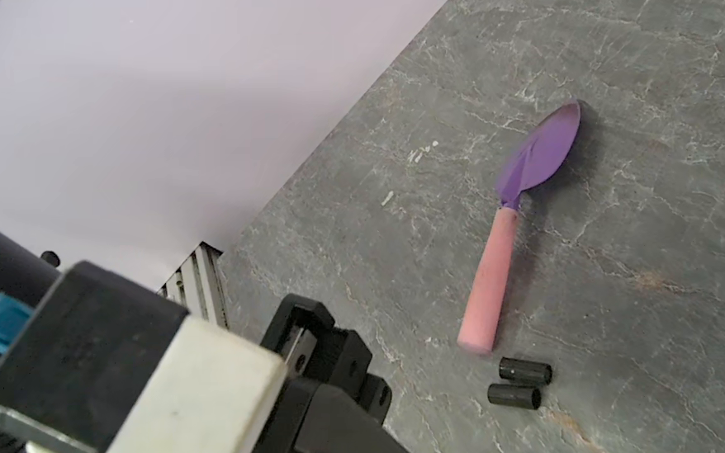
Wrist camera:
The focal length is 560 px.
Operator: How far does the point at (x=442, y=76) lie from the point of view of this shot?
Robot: about 57.9 centimetres
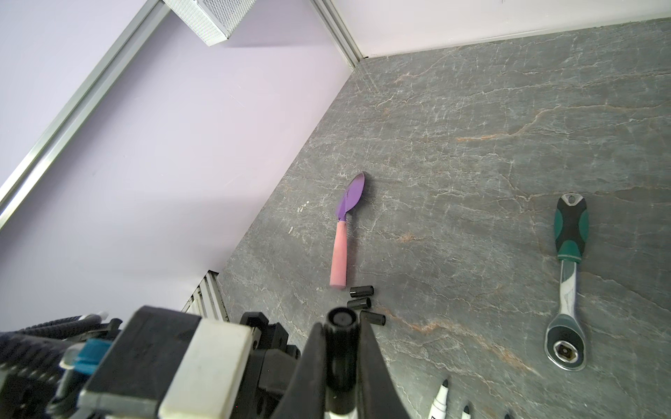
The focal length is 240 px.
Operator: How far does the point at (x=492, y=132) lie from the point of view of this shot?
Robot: about 33.6 centimetres
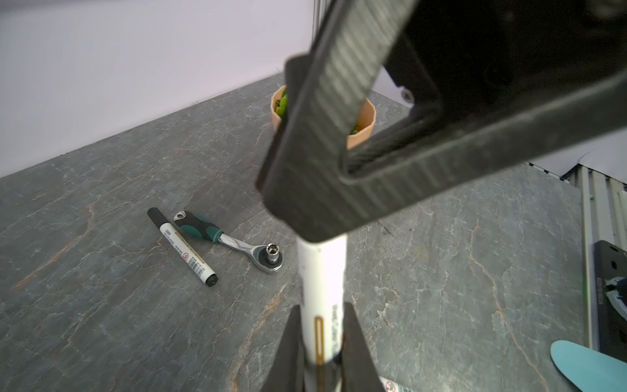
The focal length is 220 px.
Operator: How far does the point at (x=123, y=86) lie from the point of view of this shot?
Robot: about 38.9 centimetres
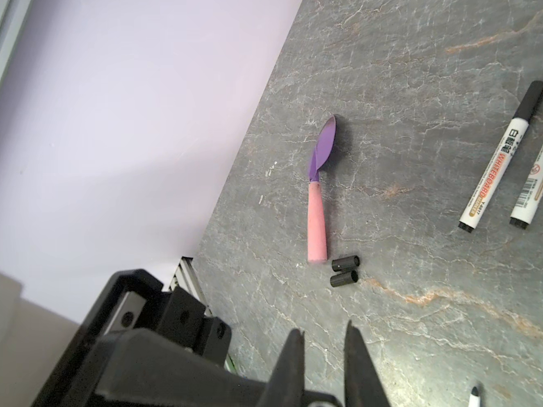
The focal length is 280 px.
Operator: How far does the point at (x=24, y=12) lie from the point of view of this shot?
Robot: about 44.6 centimetres
